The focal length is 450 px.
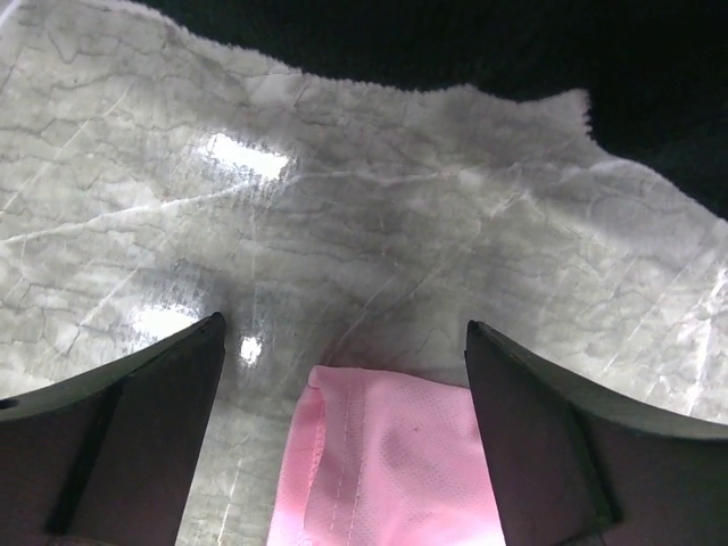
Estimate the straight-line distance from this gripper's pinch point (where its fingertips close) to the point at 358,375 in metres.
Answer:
0.019

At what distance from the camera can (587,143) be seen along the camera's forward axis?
0.152 metres

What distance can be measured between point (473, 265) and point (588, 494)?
96 millimetres

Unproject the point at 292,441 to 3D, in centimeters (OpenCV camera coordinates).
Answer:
(-2.5, 6.0, 16.1)

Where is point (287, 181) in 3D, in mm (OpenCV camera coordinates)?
(-25, -31, 146)

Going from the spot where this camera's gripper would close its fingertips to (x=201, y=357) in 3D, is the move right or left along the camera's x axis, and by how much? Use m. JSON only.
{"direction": "left", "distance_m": 0.041}

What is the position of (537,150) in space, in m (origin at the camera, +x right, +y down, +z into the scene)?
(0.059, -0.043, 0.151)

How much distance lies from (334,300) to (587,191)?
0.315ft

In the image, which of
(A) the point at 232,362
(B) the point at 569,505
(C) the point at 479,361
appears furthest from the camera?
(A) the point at 232,362

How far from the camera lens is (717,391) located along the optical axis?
17.5 cm

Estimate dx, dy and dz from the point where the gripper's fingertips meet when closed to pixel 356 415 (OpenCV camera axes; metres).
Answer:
(0.004, 0.031, 0.005)

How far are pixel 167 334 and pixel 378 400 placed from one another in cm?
7.6

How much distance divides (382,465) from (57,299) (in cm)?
12.4

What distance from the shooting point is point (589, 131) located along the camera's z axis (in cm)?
15.1

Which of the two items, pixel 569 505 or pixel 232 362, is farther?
pixel 232 362

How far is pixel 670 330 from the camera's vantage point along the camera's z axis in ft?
0.552

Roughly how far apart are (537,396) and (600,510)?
0.025 metres

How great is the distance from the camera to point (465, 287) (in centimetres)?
15.8

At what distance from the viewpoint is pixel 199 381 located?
127 mm

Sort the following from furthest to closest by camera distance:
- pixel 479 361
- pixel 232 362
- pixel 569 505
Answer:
pixel 232 362 → pixel 479 361 → pixel 569 505

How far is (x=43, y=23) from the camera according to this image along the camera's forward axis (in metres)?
0.131

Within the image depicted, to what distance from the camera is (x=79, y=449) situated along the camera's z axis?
0.242 ft

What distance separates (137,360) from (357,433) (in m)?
0.080

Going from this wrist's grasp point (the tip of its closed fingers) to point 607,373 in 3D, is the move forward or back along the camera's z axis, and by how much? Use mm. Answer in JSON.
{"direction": "forward", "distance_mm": 20}

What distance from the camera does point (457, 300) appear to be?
0.158 meters

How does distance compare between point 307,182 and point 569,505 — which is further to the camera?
point 307,182

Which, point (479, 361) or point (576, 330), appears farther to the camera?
point (576, 330)
